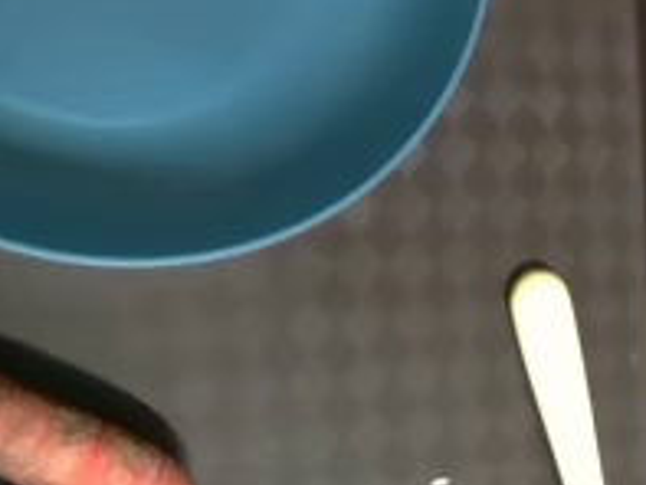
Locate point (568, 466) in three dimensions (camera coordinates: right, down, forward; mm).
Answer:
(82, 74, 343)

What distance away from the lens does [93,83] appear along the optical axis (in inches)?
12.32

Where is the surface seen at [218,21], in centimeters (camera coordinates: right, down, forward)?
(-2.9, -6.3, 32.6)

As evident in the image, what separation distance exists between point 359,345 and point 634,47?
14.7 centimetres

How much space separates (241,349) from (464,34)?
0.363 ft

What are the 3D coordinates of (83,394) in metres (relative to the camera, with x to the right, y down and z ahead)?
(-0.065, 0.043, 0.304)

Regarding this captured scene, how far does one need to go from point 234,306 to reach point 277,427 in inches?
1.50

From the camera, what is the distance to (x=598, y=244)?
0.362 meters

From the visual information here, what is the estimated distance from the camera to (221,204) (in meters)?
0.297

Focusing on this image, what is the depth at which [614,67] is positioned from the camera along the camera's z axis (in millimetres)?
371

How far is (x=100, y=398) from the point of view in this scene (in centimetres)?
30.5

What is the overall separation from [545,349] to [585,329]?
0.021m

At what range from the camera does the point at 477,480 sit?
1.115ft

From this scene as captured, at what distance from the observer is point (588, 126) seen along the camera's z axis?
0.365m

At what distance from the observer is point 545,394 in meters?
0.344

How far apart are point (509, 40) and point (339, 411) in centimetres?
13.5

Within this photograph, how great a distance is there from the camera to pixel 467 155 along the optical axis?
0.349m
